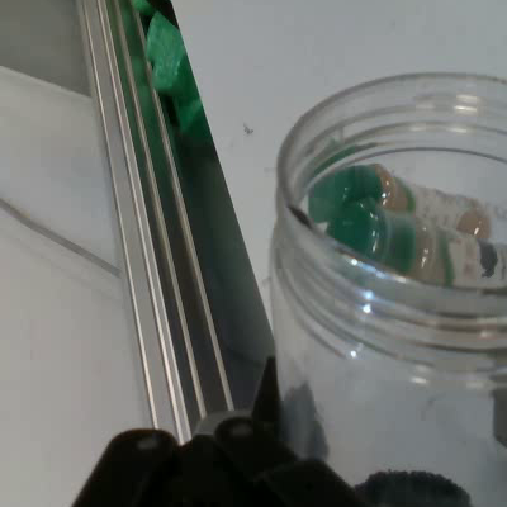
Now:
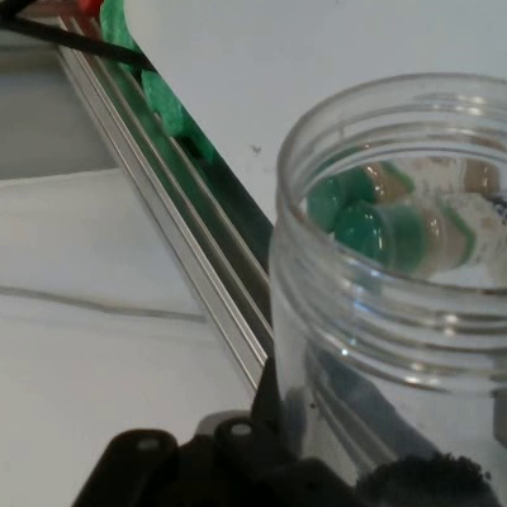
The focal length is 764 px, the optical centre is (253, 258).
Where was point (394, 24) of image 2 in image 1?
[442, 71]
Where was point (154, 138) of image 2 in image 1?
[138, 84]
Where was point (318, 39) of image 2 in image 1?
[359, 56]
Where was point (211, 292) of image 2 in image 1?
[137, 250]
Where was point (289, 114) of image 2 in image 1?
[298, 113]
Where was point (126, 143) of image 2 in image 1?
[109, 77]
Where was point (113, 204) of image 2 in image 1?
[71, 128]
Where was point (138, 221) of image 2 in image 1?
[89, 155]
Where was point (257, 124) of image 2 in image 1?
[261, 110]
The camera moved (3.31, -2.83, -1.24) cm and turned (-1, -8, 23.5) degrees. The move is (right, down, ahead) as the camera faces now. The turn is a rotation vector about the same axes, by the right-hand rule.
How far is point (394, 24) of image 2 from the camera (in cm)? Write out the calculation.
Match in image 1: (442, 71)
Lens distortion: small
Without the rotation = (442, 71) rotated by (1, 8, -23.5) degrees = (459, -35)
Parallax in x = 459 − 394 = 65 px
Pixels from centre = 459 − 253 = 206 px
Depth = (focal length × move right − pixels from centre × move ahead) / parallax = (764 × 3.31 − 206 × (-1.24)) / 65 = (2528.84 − (-255.44)) / 65 = 2784.28 / 65 = 42.8 cm
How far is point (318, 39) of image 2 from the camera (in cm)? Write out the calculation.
Match in image 1: (359, 56)
Lens distortion: small
Without the rotation = (359, 56) rotated by (1, 8, -23.5) degrees = (372, -11)
Parallax in x = 372 − 318 = 54 px
Pixels from centre = 372 − 253 = 119 px
Depth = (focal length × move right − pixels from centre × move ahead) / parallax = (764 × 3.31 − 119 × (-1.24)) / 54 = (2528.84 − (-147.56)) / 54 = 2676.4 / 54 = 49.6 cm
